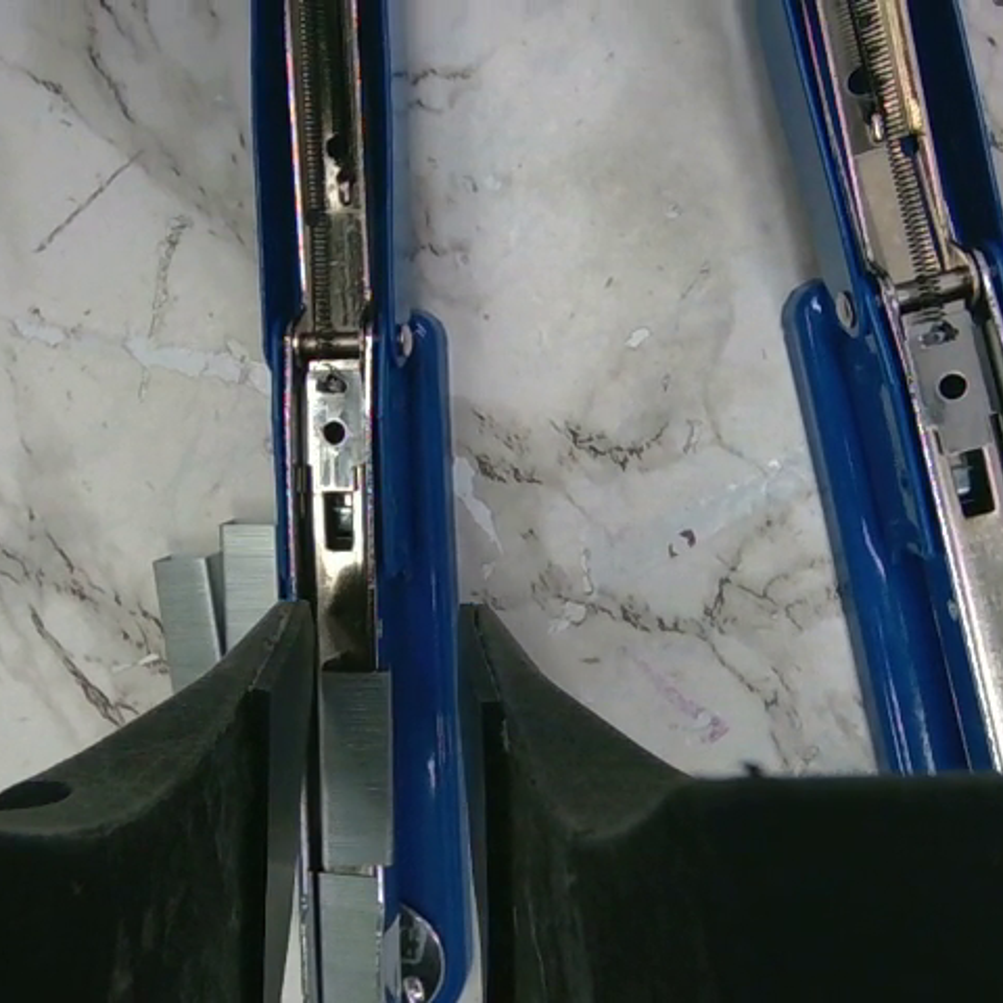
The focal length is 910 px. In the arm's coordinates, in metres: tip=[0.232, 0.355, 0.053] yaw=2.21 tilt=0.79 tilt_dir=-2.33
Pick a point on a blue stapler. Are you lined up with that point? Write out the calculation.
Blue stapler: at (912, 364)
Where the gripper would land if lowered straight down: (409, 600)
Gap right in the picture ≈ 0.081 m
Gap up in the picture ≈ 0.041 m
Picture right, in the arm's axes = (cos(yaw), sin(yaw)) = (cos(2.21), sin(2.21)) = (-0.597, 0.803)
Picture up, in the arm's axes = (-sin(yaw), cos(yaw)) = (-0.803, -0.597)
Move = gap right × picture right + gap up × picture up = 0.081 × (-0.597, 0.803) + 0.041 × (-0.803, -0.597) = (-0.081, 0.041) m
Goal = tip + move = (0.232, 0.355) + (-0.081, 0.041) = (0.151, 0.396) m
Length of the move = √((-0.081)² + 0.041²) = 0.091 m
Lined up (within 0.02 m)? 0.091 ≥ 0.02, so no
